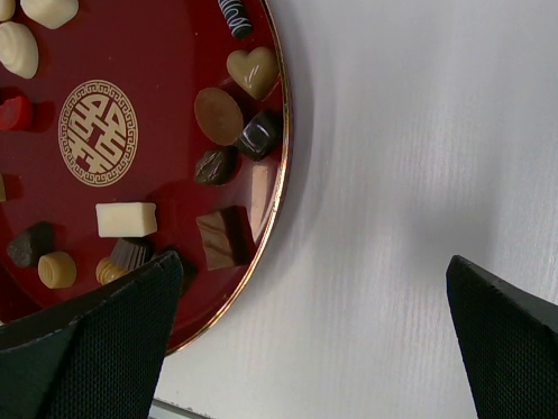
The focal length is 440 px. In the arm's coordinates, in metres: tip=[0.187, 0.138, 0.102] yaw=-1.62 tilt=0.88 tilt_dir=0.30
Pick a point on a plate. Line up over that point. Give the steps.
Plate: pixel (147, 41)
Spot straight below the gripper: (379, 236)
Offset right in the image ≈ -0.146 m
Offset up in the image ≈ 0.115 m
Image right, in the arm's axes = (cos(yaw), sin(yaw)) = (cos(-1.62), sin(-1.62)) = (-0.049, -0.999)
Image up, in the arm's axes = (-sin(yaw), cos(yaw)) = (0.999, -0.049)
Move = offset right × image right + offset up × image up = -0.146 × (-0.049, -0.999) + 0.115 × (0.999, -0.049) = (0.122, 0.140) m
Goal = tip + move = (0.187, 0.138) + (0.122, 0.140) = (0.309, 0.278) m
Length of the move = √(0.122² + 0.140²) = 0.186 m
Lined up already (within 0.02 m)? 0.186 ≥ 0.02, so no
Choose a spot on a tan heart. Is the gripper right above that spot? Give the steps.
Tan heart: pixel (255, 71)
Spot straight below the gripper: (379, 236)
Offset right in the image ≈ -0.065 m
Offset up in the image ≈ 0.088 m
Image right, in the arm's axes = (cos(yaw), sin(yaw)) = (cos(-1.62), sin(-1.62)) = (-0.049, -0.999)
Image up, in the arm's axes = (-sin(yaw), cos(yaw)) = (0.999, -0.049)
Move = offset right × image right + offset up × image up = -0.065 × (-0.049, -0.999) + 0.088 × (0.999, -0.049) = (0.091, 0.061) m
Goal = tip + move = (0.187, 0.138) + (0.091, 0.061) = (0.278, 0.199) m
Length of the move = √(0.091² + 0.061²) = 0.110 m
Lined up (within 0.02 m)? 0.110 ≥ 0.02, so no
